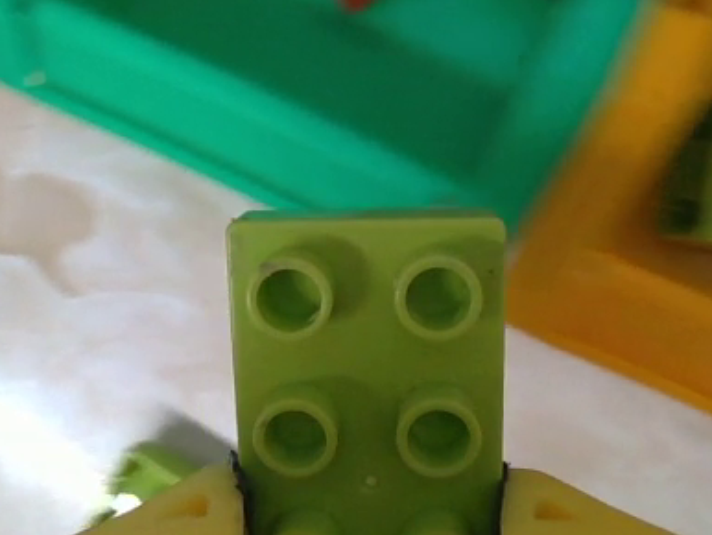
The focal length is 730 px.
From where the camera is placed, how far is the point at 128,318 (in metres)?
0.193

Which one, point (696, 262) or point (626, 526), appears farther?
point (696, 262)

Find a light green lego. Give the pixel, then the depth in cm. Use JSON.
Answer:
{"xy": [371, 380], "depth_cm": 8.3}

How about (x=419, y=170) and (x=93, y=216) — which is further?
(x=93, y=216)

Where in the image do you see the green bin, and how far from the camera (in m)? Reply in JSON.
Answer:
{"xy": [242, 85], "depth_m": 0.140}

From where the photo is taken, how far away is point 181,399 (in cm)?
19.3

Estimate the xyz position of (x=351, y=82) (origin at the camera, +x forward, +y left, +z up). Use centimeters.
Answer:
(18.0, 0.1, 4.6)

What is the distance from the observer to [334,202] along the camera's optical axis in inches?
5.74

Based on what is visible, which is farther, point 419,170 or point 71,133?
point 71,133

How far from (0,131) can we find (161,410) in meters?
0.087

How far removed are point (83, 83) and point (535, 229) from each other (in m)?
0.097

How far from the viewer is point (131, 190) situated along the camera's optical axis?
0.192 metres

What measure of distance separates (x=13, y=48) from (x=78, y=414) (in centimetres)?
9.7

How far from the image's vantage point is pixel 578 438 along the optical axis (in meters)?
0.181

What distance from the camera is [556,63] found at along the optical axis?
102 mm

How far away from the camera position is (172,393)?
0.633 ft

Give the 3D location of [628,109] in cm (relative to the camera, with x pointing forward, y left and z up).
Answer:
(10.1, -3.8, 2.2)

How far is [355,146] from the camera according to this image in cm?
13.8

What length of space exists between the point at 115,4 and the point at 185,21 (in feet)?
0.057
